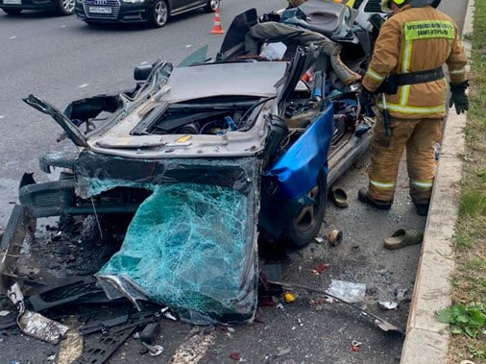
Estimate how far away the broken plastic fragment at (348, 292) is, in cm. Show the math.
Edges: (325, 289), (365, 295)
Real span ≈ 24.5 cm
Span in pixels = sqrt((365 - 325)^2 + (295 - 289)^2) = 40 px
Focal length ≈ 610 px
Depth = focal length * real span / span in pixels = 610 * 24.5 / 40 = 373.6 cm
